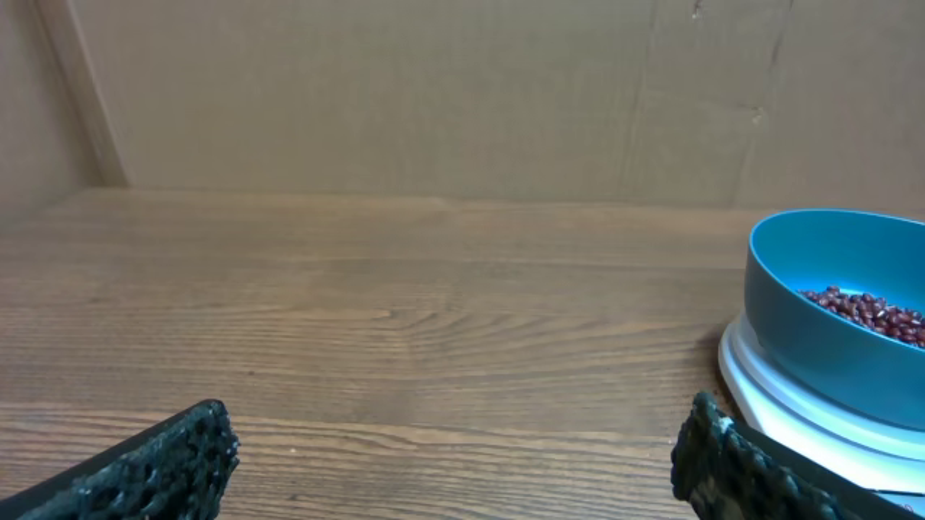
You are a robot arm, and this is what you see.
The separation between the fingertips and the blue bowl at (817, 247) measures 37.0 cm.
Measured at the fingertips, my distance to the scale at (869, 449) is 28.3 cm.
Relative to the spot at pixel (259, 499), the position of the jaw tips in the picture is higher.
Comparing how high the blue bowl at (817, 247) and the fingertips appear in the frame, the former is higher.
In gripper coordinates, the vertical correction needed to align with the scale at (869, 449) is 13.3 cm down.
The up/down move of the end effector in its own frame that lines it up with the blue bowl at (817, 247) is 7.2 cm down.
